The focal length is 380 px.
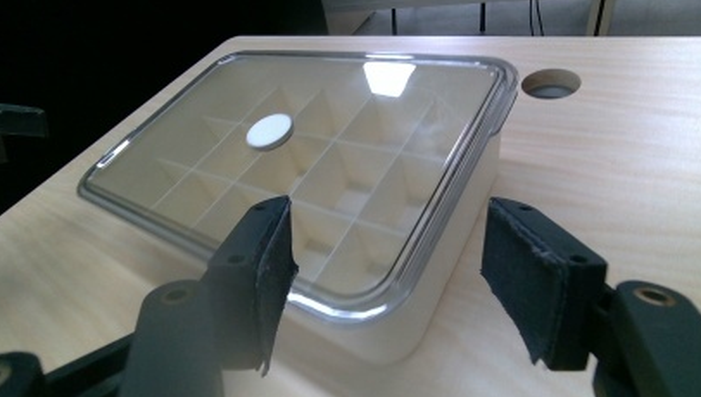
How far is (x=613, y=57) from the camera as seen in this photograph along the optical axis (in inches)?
13.54

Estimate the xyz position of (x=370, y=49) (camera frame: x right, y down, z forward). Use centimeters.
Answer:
(2.6, -19.5, 48.8)

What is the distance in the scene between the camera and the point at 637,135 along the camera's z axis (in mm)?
279

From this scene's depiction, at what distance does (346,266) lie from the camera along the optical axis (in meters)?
0.236

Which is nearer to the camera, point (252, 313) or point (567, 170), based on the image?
point (252, 313)

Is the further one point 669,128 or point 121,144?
point 121,144

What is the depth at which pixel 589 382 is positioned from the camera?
187 mm

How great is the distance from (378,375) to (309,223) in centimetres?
10.9

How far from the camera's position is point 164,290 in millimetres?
68

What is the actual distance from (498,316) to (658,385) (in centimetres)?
18.5

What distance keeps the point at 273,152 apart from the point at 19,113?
0.699 ft

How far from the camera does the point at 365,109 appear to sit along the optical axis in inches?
12.52

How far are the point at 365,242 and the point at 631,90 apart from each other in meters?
0.264

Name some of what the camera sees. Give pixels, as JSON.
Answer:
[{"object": "box", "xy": [456, 218]}]

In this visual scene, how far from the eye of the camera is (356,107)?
0.344m

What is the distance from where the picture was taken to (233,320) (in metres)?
0.072

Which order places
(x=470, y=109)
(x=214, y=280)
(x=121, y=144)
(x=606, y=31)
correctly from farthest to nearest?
(x=606, y=31), (x=121, y=144), (x=470, y=109), (x=214, y=280)

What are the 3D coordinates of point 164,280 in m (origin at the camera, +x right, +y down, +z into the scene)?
(-0.156, 0.069, 0.316)
